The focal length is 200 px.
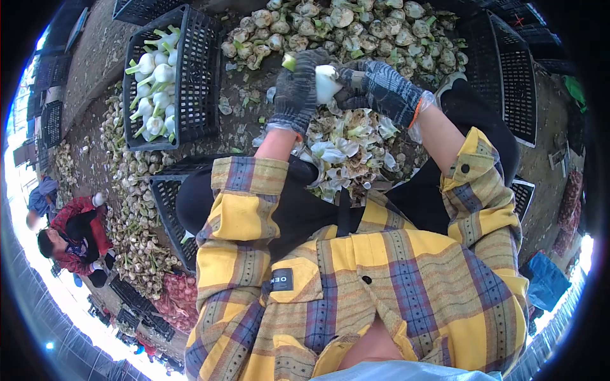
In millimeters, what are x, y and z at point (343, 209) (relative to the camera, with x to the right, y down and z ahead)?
(83, 42, 380)

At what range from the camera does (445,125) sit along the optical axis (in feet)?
0.612

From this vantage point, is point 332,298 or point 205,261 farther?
point 205,261

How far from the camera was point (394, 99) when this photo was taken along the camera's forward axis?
0.200 metres

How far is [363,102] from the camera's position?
268 millimetres

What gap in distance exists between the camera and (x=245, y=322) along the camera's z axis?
0.159 m

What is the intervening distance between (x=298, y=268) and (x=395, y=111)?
0.758ft

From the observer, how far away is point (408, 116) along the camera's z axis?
0.688 feet

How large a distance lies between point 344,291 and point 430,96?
0.262 meters

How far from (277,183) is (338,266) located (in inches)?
5.39

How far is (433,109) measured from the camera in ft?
0.623

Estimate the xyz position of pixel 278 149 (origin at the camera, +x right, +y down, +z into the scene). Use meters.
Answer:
(-0.031, -0.053, 0.260)

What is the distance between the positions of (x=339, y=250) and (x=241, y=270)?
130mm

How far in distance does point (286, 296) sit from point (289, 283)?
16mm

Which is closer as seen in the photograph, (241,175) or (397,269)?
(397,269)

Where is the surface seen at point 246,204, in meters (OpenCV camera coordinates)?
(-0.069, 0.020, 0.240)

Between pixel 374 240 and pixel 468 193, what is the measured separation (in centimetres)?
15.3

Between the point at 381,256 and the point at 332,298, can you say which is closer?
the point at 332,298

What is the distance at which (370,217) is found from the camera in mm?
338

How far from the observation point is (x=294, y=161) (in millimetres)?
503

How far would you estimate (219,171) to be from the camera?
27.1 centimetres
